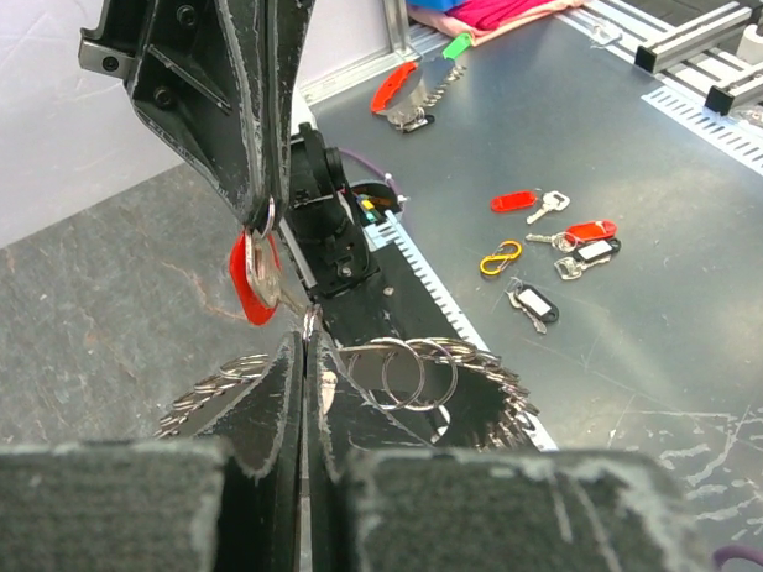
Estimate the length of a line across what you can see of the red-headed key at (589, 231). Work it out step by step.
Actual size ≈ 5.0 cm
Endpoints: (565, 236), (616, 226)
Size in the image = √((616 − 565)² + (236 − 226)²) = 52 px
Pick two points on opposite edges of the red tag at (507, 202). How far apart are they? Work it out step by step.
Actual size ≈ 5.0 cm
Endpoints: (491, 206), (536, 197)
Size in the image = √((536 − 491)² + (206 − 197)²) = 46 px
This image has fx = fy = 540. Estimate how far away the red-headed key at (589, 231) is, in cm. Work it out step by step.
Depth = focal length × actual size / size in the image = 540 × 5.0 / 52 = 51.9 cm
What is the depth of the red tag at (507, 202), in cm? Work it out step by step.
Depth = focal length × actual size / size in the image = 540 × 5.0 / 46 = 58.7 cm
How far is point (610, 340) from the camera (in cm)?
47.5
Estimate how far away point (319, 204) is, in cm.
57.3
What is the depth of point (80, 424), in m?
0.58
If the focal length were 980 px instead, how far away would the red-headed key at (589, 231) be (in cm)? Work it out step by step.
Depth = focal length × actual size / size in the image = 980 × 5.0 / 52 = 94.2 cm
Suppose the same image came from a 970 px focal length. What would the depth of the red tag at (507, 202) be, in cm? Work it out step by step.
Depth = focal length × actual size / size in the image = 970 × 5.0 / 46 = 105.4 cm
